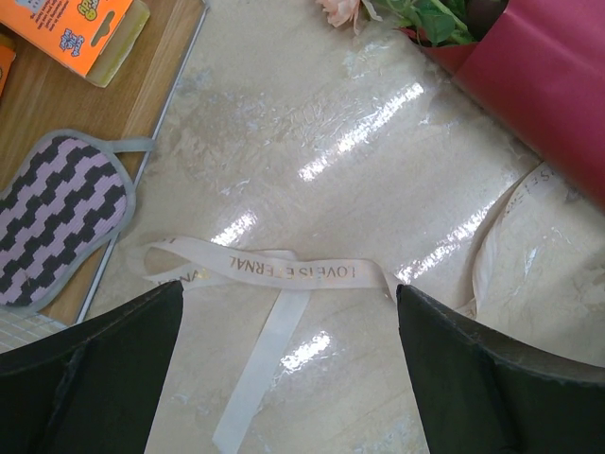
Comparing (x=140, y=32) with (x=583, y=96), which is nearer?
(x=583, y=96)

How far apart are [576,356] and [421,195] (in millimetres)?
195

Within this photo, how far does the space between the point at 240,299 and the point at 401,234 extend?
14.8cm

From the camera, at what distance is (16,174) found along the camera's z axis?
0.29m

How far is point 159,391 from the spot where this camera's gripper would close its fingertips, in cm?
5.8

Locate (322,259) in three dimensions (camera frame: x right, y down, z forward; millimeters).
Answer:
(12, 25, 314)

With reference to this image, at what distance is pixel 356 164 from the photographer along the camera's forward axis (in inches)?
12.24

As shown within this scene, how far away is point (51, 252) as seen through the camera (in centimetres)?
28.4

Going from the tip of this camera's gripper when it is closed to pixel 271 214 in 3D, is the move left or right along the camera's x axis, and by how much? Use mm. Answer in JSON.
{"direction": "left", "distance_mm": 23}

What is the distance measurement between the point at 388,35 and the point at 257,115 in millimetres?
129

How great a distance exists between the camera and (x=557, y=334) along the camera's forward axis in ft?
1.04

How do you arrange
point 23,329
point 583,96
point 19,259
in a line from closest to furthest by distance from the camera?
point 583,96 < point 19,259 < point 23,329

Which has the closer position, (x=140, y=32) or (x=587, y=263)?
(x=140, y=32)

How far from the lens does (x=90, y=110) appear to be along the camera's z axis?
0.30 metres

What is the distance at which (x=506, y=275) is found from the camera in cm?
31.4

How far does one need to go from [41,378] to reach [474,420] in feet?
0.29

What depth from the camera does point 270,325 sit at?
1.036 feet

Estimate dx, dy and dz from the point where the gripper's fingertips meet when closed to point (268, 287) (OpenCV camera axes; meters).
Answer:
(-0.026, 0.024, 0.167)

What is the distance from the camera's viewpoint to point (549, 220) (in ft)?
1.02

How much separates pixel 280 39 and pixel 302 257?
184 millimetres

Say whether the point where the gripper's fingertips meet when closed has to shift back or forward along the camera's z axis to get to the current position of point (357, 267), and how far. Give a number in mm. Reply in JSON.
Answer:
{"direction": "forward", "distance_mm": 165}

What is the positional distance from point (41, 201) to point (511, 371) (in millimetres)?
327

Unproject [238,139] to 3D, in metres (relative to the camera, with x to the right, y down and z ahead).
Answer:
(-0.059, -0.076, 0.311)

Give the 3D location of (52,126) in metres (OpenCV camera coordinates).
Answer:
(-0.209, -0.085, 0.297)

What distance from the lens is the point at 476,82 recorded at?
0.26 metres

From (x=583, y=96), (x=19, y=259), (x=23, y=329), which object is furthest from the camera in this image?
(x=23, y=329)

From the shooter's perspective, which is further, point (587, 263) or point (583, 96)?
point (587, 263)
